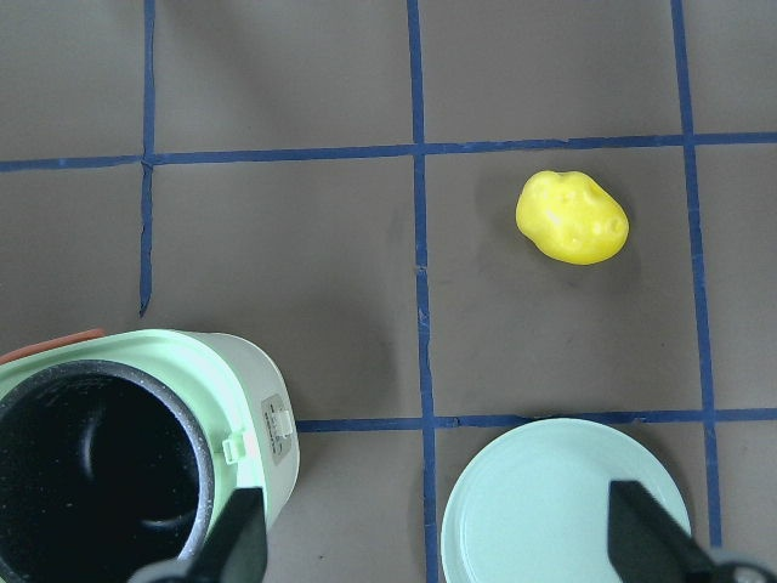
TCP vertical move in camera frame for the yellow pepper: Up
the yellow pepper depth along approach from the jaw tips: 12 inches
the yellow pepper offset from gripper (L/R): Right 5 inches
